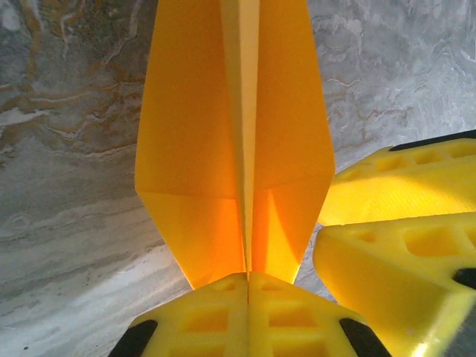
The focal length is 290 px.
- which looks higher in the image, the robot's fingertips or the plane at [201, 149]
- The plane at [201, 149]
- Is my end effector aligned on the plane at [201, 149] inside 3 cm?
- No
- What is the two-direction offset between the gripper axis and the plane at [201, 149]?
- Left 1.2 cm; up 4.5 cm
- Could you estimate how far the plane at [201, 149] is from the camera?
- 7.9 cm
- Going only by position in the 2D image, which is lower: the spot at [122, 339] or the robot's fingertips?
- The spot at [122, 339]
